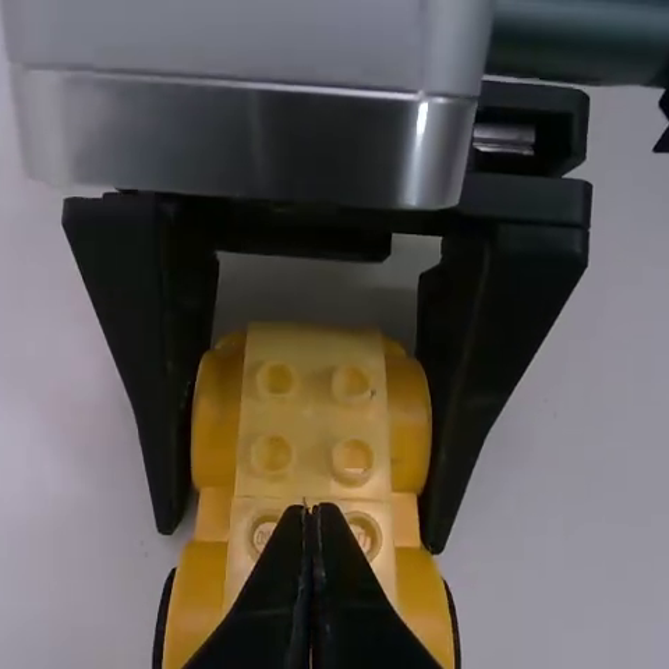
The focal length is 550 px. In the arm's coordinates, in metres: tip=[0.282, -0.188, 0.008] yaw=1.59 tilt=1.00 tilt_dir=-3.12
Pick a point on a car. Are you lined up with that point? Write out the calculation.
Car: pixel (311, 420)
Spot straight below the gripper: (310, 576)
Error right in the picture ≈ 0.001 m
Error up in the picture ≈ 0.025 m
Picture right, in the arm's axes = (cos(yaw), sin(yaw)) = (cos(1.59), sin(1.59)) = (-0.019, 1.000)
Picture up, in the arm's axes = (-sin(yaw), cos(yaw)) = (-1.000, -0.019)
Move = error right × picture right + error up × picture up = 0.001 × (-0.019, 1.000) + 0.025 × (-1.000, -0.019) = (-0.025, 0.001) m
Target = tip + move = (0.282, -0.188) + (-0.025, 0.001) = (0.257, -0.187) m
Distance to move = √((-0.025)² + 0.001²) = 0.025 m
Lined up (within 0.02 m)? 0.025 ≥ 0.02, so no
